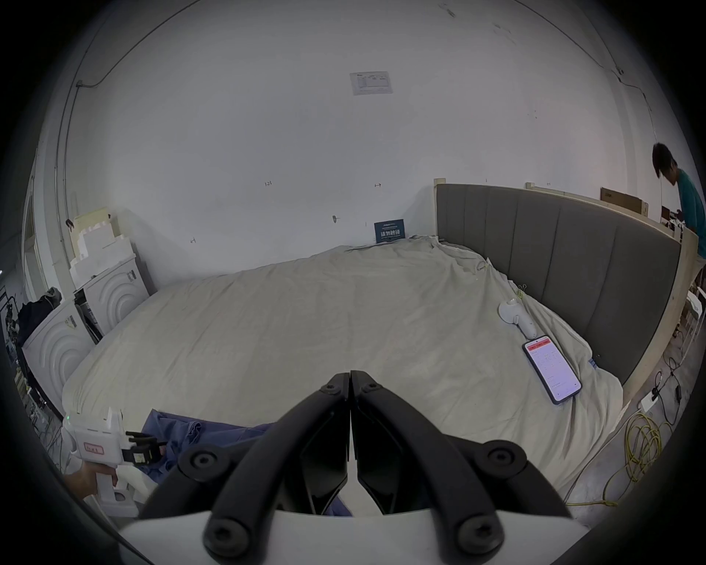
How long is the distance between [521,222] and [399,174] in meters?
0.795

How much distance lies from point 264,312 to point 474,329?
2.077ft

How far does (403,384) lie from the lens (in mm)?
360

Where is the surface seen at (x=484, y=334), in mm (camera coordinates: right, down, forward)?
(301, 120, 413)

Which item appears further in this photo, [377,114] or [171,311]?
[377,114]

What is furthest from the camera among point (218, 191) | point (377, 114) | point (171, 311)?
point (218, 191)

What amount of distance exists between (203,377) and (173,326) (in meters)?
0.432

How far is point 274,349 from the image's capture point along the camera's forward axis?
49.1 cm

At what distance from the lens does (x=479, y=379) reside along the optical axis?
0.326 meters

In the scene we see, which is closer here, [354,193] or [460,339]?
[460,339]

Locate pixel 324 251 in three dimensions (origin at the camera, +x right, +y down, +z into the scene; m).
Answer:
(-0.175, -0.186, 1.228)

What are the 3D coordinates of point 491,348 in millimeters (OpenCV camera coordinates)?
(299, 143, 376)

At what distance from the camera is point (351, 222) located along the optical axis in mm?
1184

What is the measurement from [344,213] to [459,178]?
758 millimetres

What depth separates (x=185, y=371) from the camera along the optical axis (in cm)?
42.7

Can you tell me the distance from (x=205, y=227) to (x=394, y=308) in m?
1.286

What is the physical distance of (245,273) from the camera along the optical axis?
110.4 centimetres

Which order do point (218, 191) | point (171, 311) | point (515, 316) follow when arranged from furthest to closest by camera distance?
point (218, 191), point (171, 311), point (515, 316)

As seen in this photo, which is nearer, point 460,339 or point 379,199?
point 460,339

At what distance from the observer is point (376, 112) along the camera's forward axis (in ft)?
2.983

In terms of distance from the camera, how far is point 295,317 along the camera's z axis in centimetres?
60.6

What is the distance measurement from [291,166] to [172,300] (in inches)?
40.56

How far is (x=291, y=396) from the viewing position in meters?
0.367
